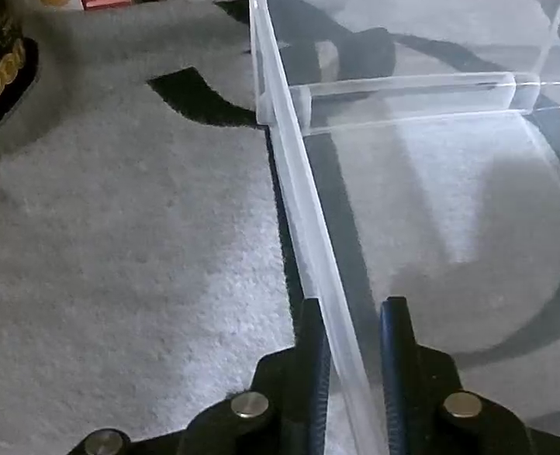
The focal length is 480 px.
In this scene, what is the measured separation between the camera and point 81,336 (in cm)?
17.3

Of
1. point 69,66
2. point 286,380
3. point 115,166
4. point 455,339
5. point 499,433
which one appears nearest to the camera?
point 499,433

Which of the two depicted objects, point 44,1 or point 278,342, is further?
point 44,1

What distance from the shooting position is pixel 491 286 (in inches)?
7.16

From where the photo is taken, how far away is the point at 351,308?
179 mm

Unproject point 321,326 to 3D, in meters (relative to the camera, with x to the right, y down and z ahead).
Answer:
(0.009, 0.022, 0.105)

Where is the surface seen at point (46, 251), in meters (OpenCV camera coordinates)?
(-0.104, 0.012, 0.194)

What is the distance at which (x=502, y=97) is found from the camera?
0.233 meters

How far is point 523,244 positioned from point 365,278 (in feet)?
0.245

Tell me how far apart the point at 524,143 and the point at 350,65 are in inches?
4.06

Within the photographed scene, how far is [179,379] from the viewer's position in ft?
0.539

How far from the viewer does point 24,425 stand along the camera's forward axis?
15.2 centimetres

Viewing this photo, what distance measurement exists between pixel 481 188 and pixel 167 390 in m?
0.163

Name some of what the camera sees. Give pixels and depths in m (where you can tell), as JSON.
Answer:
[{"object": "grey mat", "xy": [107, 251], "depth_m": 0.194}, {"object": "clear plastic bin", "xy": [510, 189]}]

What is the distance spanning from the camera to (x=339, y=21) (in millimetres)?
190

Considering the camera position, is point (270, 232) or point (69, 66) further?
point (69, 66)

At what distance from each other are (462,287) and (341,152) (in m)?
0.085

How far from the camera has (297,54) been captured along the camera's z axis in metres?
0.201
